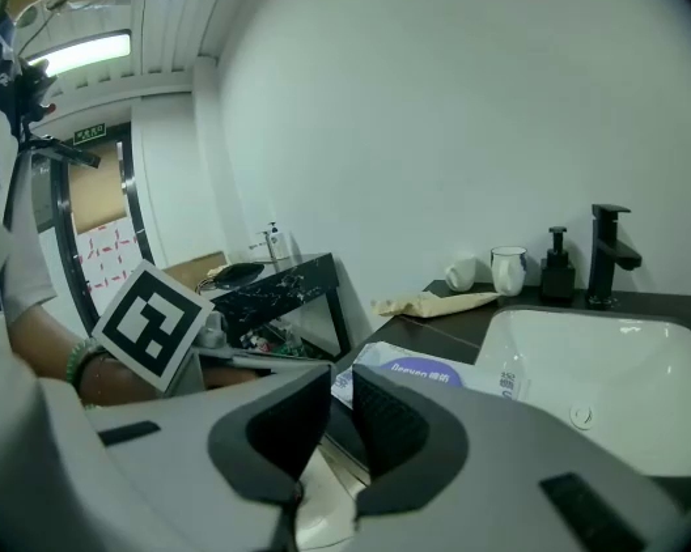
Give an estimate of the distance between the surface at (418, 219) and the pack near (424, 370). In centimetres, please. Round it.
About 41 centimetres.
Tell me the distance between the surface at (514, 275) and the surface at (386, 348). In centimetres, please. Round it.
About 30 centimetres.
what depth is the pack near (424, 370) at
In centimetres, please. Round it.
It's 21 centimetres away.
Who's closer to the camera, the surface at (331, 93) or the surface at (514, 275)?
The surface at (514, 275), by the look of it.
